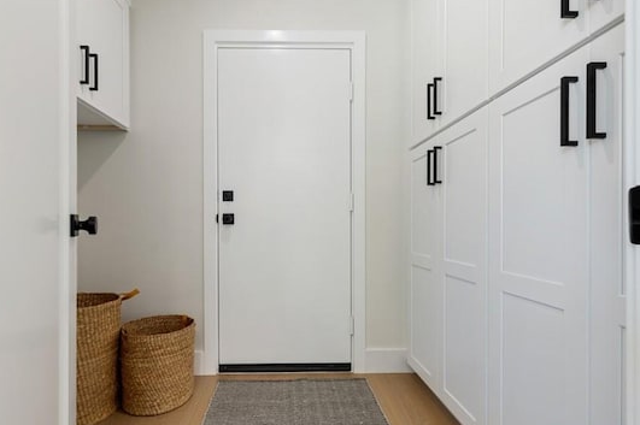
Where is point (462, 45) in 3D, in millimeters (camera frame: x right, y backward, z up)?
(541, -1558, 640)

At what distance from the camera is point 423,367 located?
6.32 ft

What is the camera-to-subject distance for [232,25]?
2.25m

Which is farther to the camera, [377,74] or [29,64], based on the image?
[377,74]

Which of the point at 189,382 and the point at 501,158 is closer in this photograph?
the point at 501,158

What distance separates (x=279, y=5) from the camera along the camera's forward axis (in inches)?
90.0

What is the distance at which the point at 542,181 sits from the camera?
3.51 feet

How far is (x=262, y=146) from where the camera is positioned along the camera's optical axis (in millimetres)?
2251

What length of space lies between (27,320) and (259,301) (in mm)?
1497

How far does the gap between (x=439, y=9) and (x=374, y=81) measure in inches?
23.2

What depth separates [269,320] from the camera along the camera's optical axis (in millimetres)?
2212

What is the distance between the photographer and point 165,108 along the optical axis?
2206 mm

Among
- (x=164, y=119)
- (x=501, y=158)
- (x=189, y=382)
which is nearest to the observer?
(x=501, y=158)

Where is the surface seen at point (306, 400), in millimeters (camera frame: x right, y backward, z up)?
(-68, -1858, -921)

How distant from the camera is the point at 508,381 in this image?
3.96 feet

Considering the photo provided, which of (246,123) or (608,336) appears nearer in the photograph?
(608,336)

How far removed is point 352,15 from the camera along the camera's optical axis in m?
2.33

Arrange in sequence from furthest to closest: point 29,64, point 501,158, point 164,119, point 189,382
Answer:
1. point 164,119
2. point 189,382
3. point 501,158
4. point 29,64

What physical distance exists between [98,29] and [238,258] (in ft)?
4.33

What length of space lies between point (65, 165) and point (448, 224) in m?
1.38

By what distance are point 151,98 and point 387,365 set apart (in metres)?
2.07

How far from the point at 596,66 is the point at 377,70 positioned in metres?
1.57

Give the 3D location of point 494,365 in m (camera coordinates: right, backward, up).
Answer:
(0.56, -1.28, -0.50)
